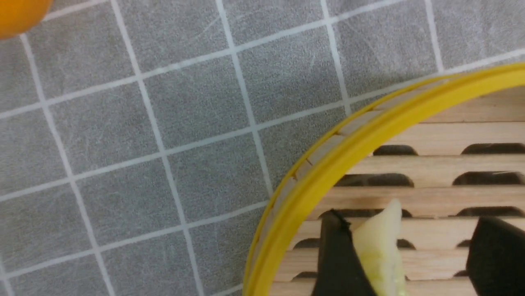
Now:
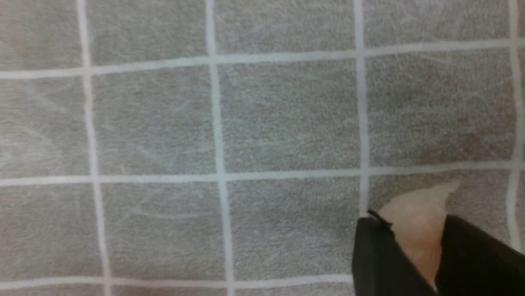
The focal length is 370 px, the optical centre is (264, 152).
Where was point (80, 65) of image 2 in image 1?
out of view
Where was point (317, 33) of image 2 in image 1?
out of view
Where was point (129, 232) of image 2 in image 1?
out of view
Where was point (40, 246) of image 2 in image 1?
out of view
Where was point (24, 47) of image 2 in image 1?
out of view
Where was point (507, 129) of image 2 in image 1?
out of view
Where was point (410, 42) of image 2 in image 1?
out of view
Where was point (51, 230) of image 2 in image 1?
out of view
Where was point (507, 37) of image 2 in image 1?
out of view
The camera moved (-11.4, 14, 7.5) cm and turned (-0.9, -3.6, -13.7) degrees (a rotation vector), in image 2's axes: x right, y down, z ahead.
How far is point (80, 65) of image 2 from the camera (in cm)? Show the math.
Match in image 1: out of view, so can't triangulate
Depth ~ 13.0 cm
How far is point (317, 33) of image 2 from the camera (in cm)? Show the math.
Match in image 1: out of view, so can't triangulate
Depth ~ 12.1 cm
